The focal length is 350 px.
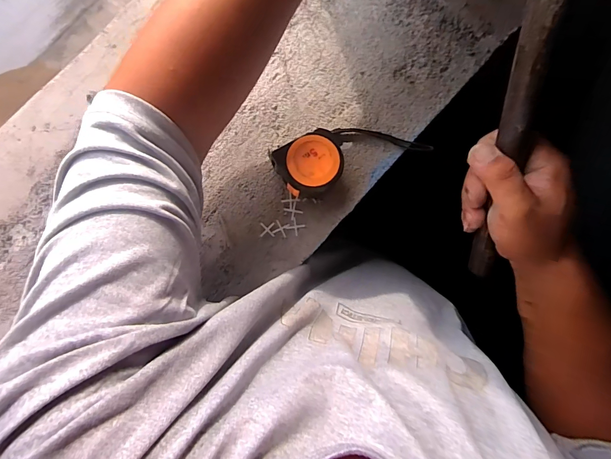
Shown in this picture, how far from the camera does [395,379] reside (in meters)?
0.303

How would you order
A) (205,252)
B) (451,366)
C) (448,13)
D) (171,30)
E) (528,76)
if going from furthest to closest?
(448,13), (205,252), (451,366), (528,76), (171,30)

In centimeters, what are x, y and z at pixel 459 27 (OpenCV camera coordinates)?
(18.1, -24.2, 44.6)

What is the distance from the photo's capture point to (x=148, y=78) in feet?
0.789

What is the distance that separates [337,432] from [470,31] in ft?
1.514

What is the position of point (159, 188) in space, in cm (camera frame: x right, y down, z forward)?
(-10.6, -2.9, 24.3)

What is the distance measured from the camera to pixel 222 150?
404 mm

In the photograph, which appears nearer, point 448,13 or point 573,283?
point 573,283

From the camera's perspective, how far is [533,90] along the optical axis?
0.286 meters

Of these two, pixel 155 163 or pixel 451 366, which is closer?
pixel 155 163

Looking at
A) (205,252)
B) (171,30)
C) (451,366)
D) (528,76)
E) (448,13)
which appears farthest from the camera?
(448,13)

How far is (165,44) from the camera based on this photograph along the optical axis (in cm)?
23.7

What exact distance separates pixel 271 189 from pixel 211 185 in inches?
2.74

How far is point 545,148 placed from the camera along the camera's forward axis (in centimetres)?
33.0

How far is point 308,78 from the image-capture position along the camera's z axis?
1.394ft

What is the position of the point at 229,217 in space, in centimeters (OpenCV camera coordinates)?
(-8.9, -1.3, 39.7)

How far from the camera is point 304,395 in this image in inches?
9.49

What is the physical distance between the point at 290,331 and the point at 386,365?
90 millimetres

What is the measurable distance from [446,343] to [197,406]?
28.0 cm

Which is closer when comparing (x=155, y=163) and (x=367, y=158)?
(x=155, y=163)

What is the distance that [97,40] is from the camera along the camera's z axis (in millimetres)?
404

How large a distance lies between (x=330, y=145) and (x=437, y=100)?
0.156m

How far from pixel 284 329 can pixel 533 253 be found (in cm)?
23.3
